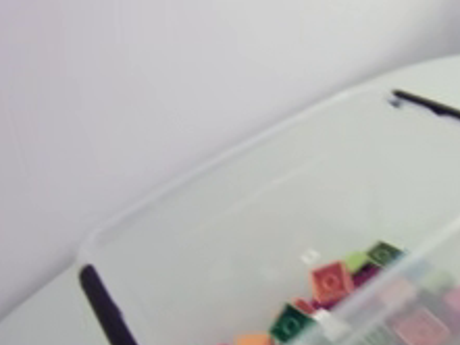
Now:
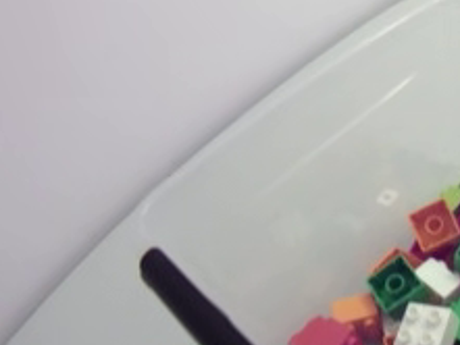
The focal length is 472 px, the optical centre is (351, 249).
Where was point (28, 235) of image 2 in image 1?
[12, 248]
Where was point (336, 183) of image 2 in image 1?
[247, 238]
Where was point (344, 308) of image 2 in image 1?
[245, 342]
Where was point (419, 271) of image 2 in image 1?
[314, 317]
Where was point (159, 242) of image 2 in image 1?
[94, 261]
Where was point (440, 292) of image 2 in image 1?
[328, 336]
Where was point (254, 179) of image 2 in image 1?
[178, 228]
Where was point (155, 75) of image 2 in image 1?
[136, 128]
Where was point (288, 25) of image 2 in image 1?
[261, 95]
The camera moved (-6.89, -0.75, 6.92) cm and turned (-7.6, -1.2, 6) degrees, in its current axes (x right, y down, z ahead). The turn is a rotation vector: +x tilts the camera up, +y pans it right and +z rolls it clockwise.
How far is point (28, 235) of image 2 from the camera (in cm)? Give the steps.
Match in image 1: (12, 248)
Lens distortion: too large to triangulate
Depth ≈ 43.6 cm
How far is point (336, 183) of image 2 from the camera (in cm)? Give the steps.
Match in image 1: (247, 238)
Lens distortion: small
Corrected for the turn = (247, 238) rotated by (7.6, 1.2, -6) degrees = (252, 186)
Shift in x = 252 - 336 = -84 px
Pixels from centre = 252 - 351 = -99 px
Depth = (focal length · move right - pixels from centre · move ahead) / shift = (472 · (-6.89) - (-99) · 6.92) / (-84) = (-3252.08 - (-685.08)) / (-84) = -2567 / (-84) = 30.6 cm
